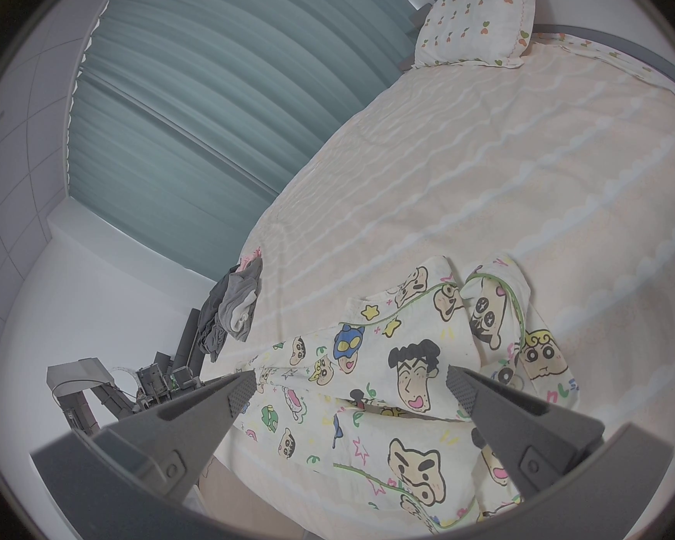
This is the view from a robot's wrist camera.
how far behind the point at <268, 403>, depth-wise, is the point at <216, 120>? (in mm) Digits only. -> 835
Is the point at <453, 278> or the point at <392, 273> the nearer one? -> point at <453, 278>
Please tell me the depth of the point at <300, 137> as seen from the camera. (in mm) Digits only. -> 1296
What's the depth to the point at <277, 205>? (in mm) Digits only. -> 1206
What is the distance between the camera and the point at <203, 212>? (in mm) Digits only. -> 1716
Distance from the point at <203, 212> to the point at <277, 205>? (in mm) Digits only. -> 1072
